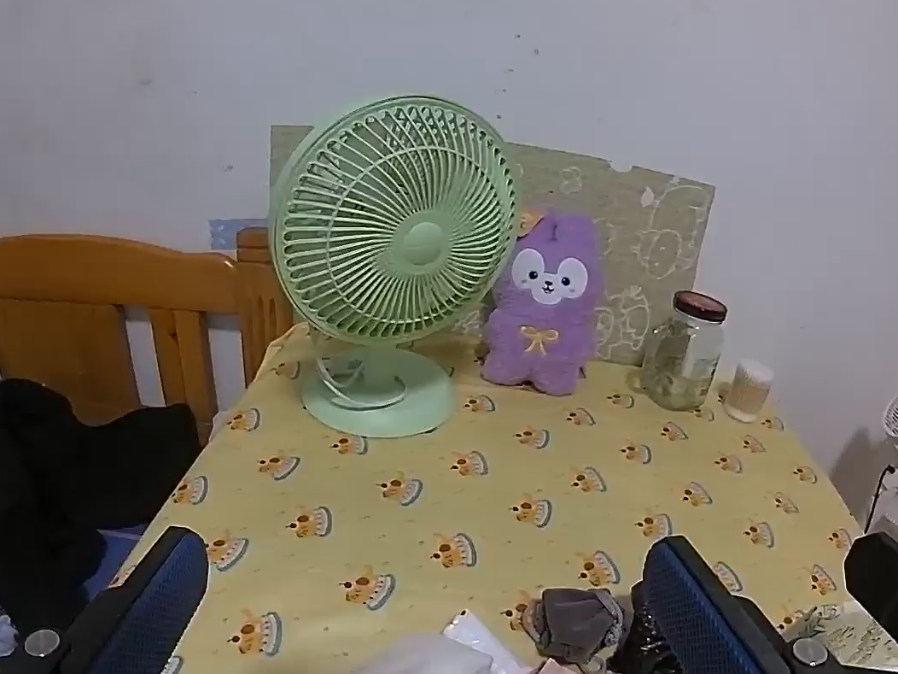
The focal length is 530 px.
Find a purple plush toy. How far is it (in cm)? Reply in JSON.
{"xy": [546, 307], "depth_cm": 59.0}
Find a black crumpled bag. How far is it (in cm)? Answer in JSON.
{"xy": [653, 665], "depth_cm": 27.7}
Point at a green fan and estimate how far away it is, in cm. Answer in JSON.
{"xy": [393, 247], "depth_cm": 38.5}
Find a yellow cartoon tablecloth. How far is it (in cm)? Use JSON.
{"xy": [504, 495], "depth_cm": 46.1}
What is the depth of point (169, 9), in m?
0.530
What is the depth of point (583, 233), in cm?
60.7
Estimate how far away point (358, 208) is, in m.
0.365
